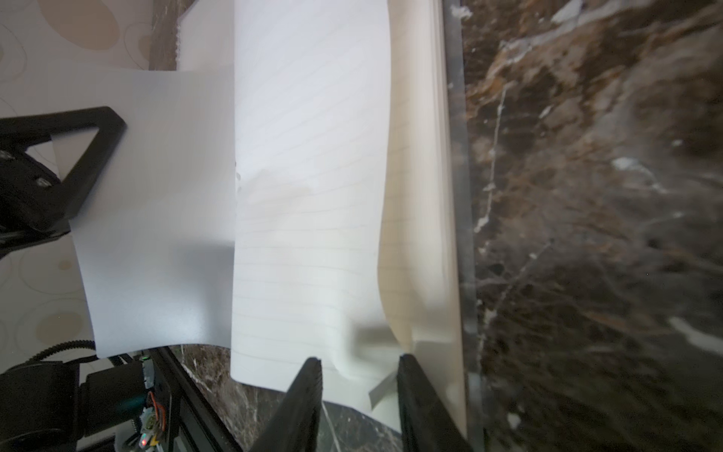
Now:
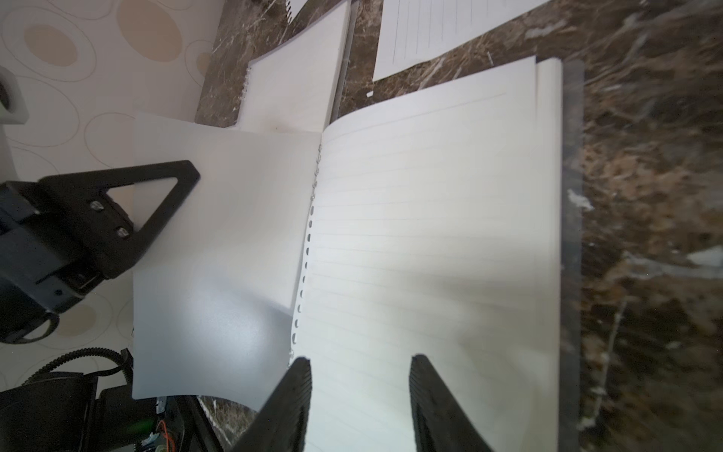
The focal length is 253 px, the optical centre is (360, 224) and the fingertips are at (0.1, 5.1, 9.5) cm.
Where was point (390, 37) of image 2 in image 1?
out of view
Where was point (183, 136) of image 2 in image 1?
[104, 81]
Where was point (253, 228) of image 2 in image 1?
[188, 174]
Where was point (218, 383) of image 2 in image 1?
[179, 332]
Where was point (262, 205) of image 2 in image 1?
[193, 149]
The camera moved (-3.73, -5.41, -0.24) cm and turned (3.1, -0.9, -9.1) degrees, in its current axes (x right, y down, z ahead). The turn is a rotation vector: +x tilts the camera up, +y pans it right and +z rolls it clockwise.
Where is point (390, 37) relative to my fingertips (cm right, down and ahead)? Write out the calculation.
Match in image 1: out of view, so can't triangulate
Depth by eye ≈ 18.8 cm
Right of the camera ≈ 2.2 cm
Down from the camera ≈ -13.0 cm
Offset = (right, down, depth) - fingertips = (2.2, -13.0, 18.8) - (0.1, 5.1, 9.5) = (2.1, -18.1, 9.3) cm
If I closed now, would that point be between the fingertips? no
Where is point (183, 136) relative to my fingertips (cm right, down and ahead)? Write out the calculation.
Match in image 1: (104, 81)
Lens distortion: small
Corrected for the turn = (104, 81) rotated by (-3.1, 0.9, 9.1) degrees = (143, 64)
Disparity in y = 64 - 136 = -72 px
Pixels from centre = 64 - 224 = -160 px
Depth = (focal length × move down - pixels from centre × move ahead) / disparity = (253 × (-5.41) - (-160) × (-0.24)) / (-72) = (-1368.73 - 38.4) / (-72) = -1407.13 / (-72) = 19.5 cm
Right of the camera ≈ -13.6 cm
Down from the camera ≈ -6.4 cm
Offset = (right, down, depth) - fingertips = (-13.6, -6.4, 19.5) - (0.1, 5.1, 9.5) = (-13.7, -11.5, 10.0) cm
If I closed now, would that point be between the fingertips? no
